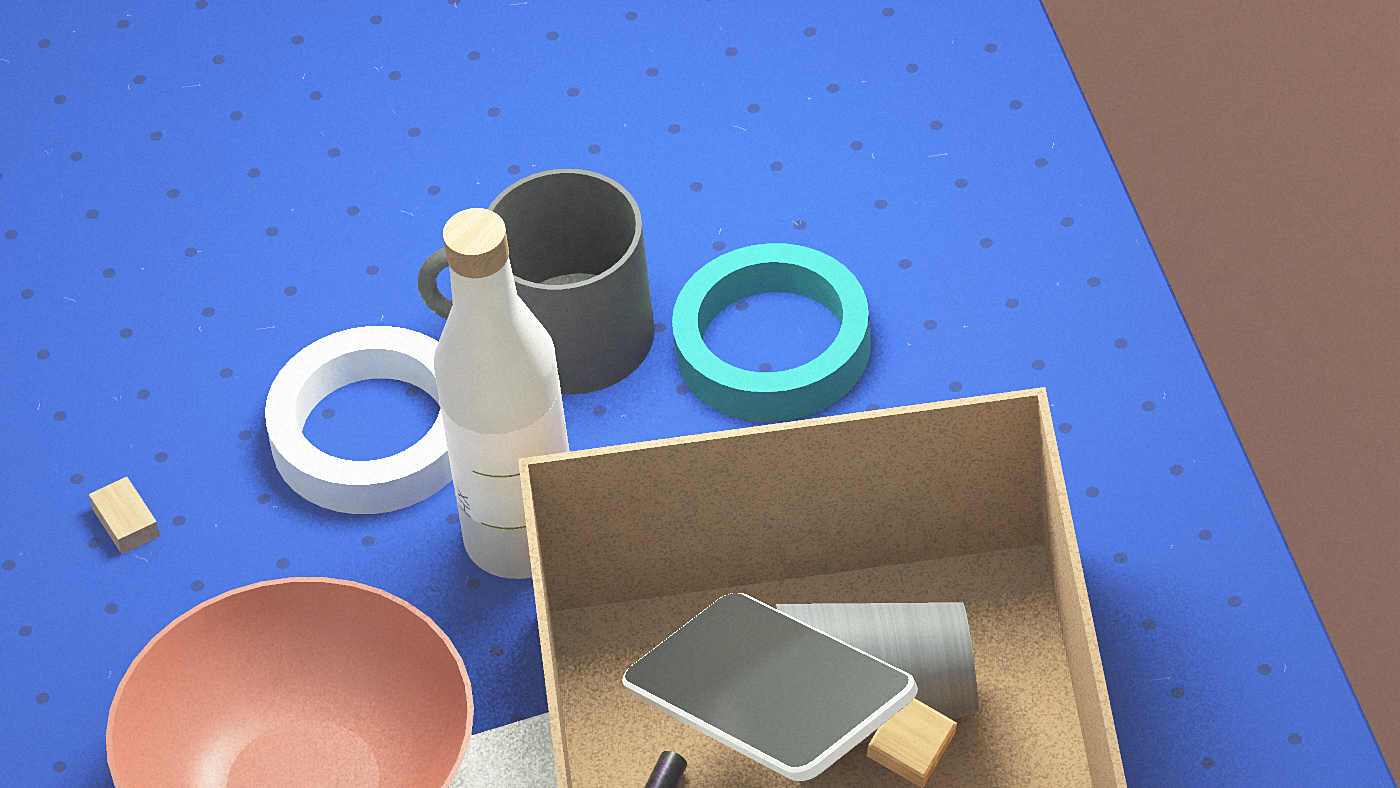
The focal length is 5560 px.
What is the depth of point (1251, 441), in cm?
404.3
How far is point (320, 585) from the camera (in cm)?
276.2
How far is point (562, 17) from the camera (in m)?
3.075
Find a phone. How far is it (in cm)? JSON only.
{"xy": [770, 686], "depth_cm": 263.3}
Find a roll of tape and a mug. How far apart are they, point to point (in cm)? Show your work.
Roll of tape: at (781, 386), depth ≈ 285.9 cm
Mug: at (573, 273), depth ≈ 294.6 cm
Difference in the image plane ≈ 12.4 cm
Depth difference = 294.6 − 285.9 = 8.7 cm
Total distance = √(difference in the image plane² + depth difference²) = √(12.4² + 8.7²) = 15.1 cm
